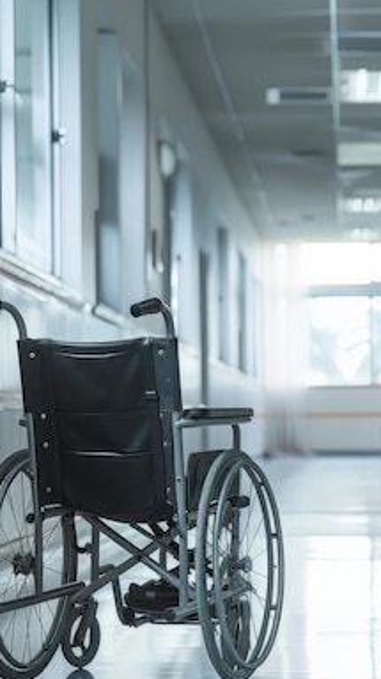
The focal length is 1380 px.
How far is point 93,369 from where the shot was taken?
2763 mm

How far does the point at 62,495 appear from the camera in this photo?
280cm

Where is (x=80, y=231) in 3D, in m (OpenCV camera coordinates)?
(-0.50, -0.49, 6.32)

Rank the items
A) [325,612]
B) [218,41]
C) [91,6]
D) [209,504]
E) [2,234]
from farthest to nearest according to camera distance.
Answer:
1. [218,41]
2. [91,6]
3. [2,234]
4. [325,612]
5. [209,504]

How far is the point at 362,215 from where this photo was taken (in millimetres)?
16589

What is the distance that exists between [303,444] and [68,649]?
16.4m

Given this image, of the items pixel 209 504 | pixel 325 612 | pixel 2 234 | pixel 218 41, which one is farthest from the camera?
pixel 218 41

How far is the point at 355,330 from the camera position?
65.3 feet

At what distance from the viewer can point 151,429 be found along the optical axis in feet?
8.89

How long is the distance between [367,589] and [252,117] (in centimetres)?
765

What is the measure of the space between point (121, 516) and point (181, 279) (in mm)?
8082

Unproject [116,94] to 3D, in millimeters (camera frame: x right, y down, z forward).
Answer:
(-387, -1273, 7274)

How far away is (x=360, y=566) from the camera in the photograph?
191 inches

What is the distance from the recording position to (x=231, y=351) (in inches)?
566

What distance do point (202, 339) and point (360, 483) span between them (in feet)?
5.92

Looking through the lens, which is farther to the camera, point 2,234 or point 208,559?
point 2,234

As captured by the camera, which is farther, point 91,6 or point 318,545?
point 91,6

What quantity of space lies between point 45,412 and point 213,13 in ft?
20.4

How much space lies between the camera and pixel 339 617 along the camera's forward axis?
11.9 ft

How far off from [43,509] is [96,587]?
0.23m

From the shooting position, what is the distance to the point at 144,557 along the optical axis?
9.02 feet

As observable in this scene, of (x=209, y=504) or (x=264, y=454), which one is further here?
(x=264, y=454)

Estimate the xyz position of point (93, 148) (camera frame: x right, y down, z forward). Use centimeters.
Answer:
(-46, -91, 664)
